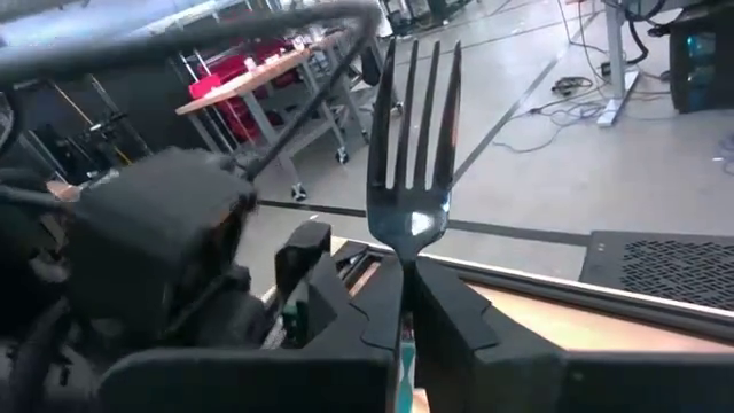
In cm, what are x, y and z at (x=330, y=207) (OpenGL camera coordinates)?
(-27.9, 1.2, -274.6)

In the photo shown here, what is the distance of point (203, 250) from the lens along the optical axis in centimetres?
12.2

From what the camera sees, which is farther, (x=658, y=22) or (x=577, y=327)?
(x=658, y=22)

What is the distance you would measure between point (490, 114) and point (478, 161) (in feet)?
2.341

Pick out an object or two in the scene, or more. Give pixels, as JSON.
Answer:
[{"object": "silver fork", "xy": [420, 172]}]

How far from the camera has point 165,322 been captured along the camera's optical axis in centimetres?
12.8

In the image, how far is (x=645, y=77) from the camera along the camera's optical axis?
8.017 feet

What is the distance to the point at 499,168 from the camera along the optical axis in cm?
227.5

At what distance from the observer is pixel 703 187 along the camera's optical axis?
152.9cm

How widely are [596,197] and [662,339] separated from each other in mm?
1568

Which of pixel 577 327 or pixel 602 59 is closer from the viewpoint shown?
pixel 577 327

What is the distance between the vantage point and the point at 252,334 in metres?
0.149

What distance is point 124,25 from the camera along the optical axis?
3.911 meters

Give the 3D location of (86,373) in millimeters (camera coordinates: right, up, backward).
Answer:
(-100, -59, -131)

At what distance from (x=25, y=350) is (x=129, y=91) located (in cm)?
423.5

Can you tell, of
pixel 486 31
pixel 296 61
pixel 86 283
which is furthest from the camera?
pixel 486 31

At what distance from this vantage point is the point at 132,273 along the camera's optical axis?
4.75 inches

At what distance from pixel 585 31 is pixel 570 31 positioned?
29.8cm
